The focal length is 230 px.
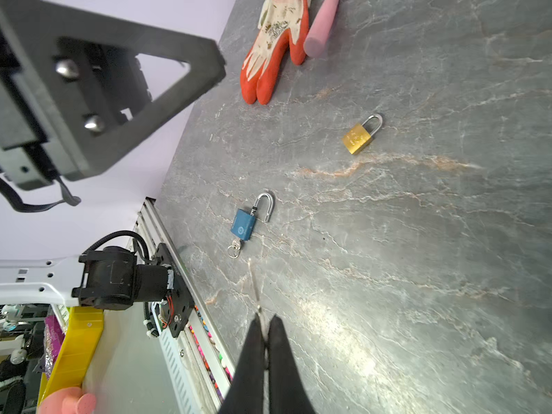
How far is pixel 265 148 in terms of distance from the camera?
35.8 cm

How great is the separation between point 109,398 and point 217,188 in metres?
0.535

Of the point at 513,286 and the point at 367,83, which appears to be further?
the point at 367,83

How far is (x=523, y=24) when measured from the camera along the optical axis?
183 mm

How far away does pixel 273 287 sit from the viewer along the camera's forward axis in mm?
288

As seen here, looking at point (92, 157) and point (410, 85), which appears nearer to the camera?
point (92, 157)

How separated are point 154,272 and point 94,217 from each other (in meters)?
0.370

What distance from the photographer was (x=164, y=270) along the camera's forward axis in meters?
0.433

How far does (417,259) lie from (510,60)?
159 mm

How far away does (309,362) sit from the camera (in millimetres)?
238

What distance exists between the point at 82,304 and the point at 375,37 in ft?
1.721

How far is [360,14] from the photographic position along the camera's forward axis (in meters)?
0.289

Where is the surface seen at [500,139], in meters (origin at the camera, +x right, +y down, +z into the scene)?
(0.165, -0.047, 0.178)

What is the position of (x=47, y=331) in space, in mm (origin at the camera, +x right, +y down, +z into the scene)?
(-668, 338, 655)

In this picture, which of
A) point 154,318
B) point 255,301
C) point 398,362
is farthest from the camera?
point 154,318

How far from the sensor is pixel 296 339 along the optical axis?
0.830ft

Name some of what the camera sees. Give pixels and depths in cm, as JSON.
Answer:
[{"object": "key", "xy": [254, 286], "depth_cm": 31.0}]

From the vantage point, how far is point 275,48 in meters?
0.358
